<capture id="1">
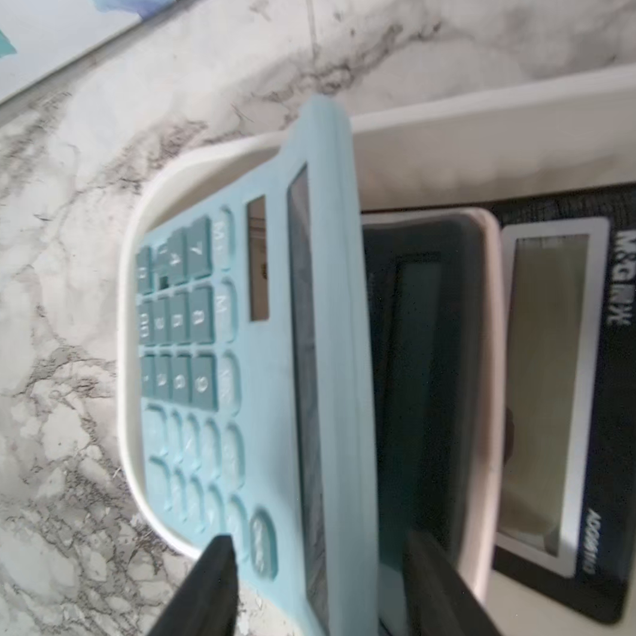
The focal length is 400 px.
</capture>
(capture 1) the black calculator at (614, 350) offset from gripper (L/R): 97 millimetres right.
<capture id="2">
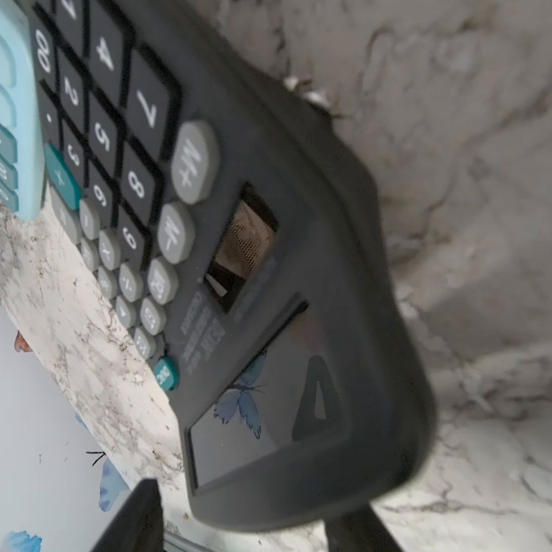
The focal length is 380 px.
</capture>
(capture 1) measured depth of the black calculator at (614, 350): 130 millimetres.
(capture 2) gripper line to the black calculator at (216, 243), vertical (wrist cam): 58 millimetres up.
